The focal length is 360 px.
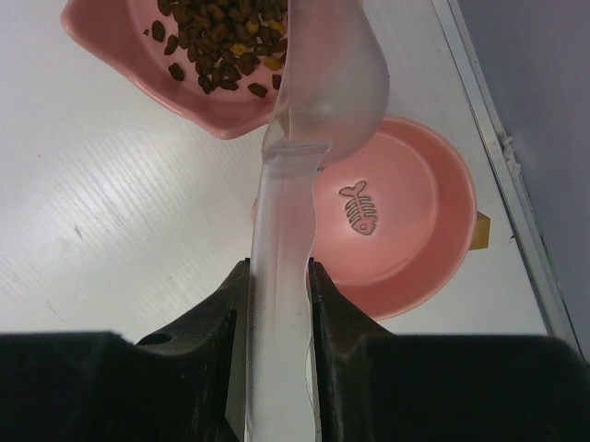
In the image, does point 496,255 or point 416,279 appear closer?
point 416,279

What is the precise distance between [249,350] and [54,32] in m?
0.22

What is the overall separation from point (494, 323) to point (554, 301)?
5.4cm

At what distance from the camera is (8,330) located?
272 mm

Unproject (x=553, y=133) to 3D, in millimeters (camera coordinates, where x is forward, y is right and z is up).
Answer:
(210, 150, 52)

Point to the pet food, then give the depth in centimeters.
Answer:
[217, 41], 18.5 centimeters

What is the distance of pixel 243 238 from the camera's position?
258mm

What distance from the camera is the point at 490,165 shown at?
256 millimetres

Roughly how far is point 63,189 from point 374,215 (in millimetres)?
206

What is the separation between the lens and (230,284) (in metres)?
0.12

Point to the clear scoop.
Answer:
[327, 83]

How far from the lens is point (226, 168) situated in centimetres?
24.0

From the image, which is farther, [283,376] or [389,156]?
[389,156]

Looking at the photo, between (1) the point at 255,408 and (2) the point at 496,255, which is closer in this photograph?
(1) the point at 255,408

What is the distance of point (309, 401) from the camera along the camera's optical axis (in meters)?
0.11

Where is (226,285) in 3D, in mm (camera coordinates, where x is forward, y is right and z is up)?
(116, -23, -20)

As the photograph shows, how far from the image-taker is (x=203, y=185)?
0.24m

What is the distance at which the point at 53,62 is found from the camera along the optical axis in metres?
0.21
